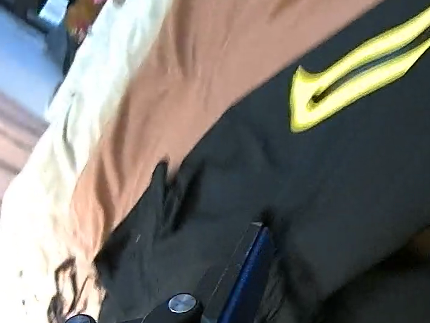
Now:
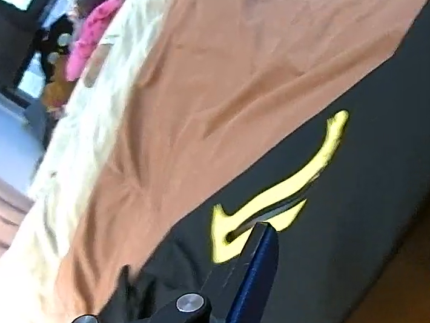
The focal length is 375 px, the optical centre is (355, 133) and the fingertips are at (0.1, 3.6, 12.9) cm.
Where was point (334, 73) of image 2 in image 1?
out of view
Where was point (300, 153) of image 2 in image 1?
[411, 6]
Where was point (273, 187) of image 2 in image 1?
[376, 39]
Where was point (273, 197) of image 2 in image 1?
[374, 48]
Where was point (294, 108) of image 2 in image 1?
out of view
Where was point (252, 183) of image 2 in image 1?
[345, 43]
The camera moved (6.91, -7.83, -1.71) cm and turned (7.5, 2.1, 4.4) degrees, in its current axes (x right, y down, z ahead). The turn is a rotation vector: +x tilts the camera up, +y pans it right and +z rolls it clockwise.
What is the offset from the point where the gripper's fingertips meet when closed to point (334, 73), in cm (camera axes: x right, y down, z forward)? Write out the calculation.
Match in image 1: out of view, so can't triangulate
Depth ≈ 32.5 cm
Right of the camera = (x − centre x) × depth ÷ focal length = (334 − 355) × 32.5 ÷ 375 = -1.8 cm
Down from the camera = (y − centre y) × depth ÷ focal length = (73 − 133) × 32.5 ÷ 375 = -5.2 cm
Offset = (right, down, depth) − fingertips = (-1.8, -5.2, 32.5) − (0.1, 3.6, 12.9) = (-1.9, -8.8, 19.6) cm
Between the fingers? no
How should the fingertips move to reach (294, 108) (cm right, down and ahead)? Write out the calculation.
Match in image 1: out of view, so can't triangulate
Depth ≈ 34.7 cm
Right of the camera = (x − centre x) × depth ÷ focal length = (294 − 355) × 34.7 ÷ 375 = -5.6 cm
Down from the camera = (y − centre y) × depth ÷ focal length = (108 − 133) × 34.7 ÷ 375 = -2.3 cm
Offset = (right, down, depth) − fingertips = (-5.6, -2.3, 34.7) − (0.1, 3.6, 12.9) = (-5.7, -5.9, 21.8) cm
Between the fingers? no
